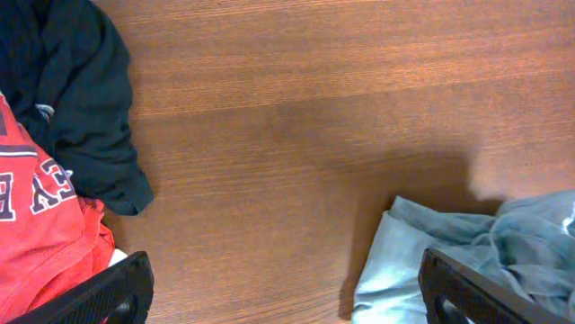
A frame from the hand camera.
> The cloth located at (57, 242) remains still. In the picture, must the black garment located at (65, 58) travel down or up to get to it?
Down
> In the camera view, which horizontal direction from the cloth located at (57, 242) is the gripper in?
Right
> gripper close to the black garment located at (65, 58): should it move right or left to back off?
Right
